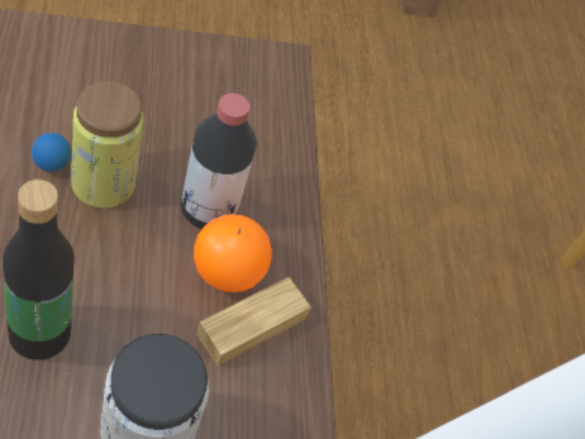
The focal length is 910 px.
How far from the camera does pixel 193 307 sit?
93.1cm

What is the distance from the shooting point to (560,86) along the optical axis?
226.1cm

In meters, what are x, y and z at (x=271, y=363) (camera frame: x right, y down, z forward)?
(-0.022, 0.142, 0.916)

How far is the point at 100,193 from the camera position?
0.944 metres

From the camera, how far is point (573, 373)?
1.108 ft

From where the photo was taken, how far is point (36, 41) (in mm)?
1086

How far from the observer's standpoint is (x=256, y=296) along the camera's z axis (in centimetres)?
92.4

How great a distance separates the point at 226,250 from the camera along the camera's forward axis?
896mm

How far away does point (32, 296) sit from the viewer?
0.763 meters

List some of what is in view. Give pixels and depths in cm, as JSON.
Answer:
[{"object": "jar", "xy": [106, 143], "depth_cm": 87.7}, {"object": "bottle", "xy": [38, 277], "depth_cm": 74.5}, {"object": "block", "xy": [253, 320], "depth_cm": 90.8}]
